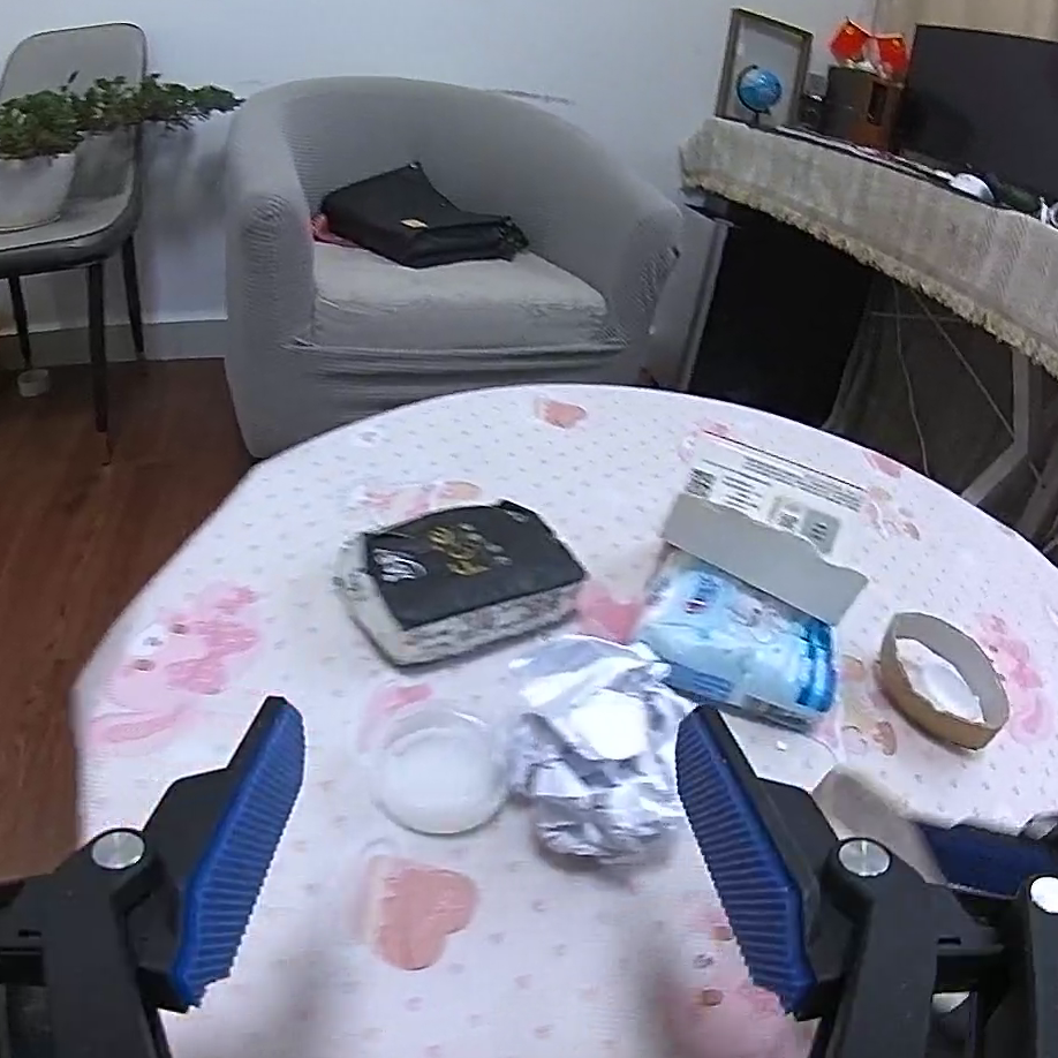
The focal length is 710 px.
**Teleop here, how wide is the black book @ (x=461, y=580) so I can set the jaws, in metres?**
About 0.078m.

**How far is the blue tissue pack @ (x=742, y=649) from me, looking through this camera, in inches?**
It's 8.6in away.

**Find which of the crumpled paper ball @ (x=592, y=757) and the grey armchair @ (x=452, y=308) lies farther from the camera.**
The farther one is the grey armchair.

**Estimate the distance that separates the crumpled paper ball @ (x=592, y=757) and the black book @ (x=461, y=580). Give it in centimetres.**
I'd say 8.4cm.

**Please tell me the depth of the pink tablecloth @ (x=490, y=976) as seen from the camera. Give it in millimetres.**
145mm.

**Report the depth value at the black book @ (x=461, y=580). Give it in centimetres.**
It's 22.5cm away.

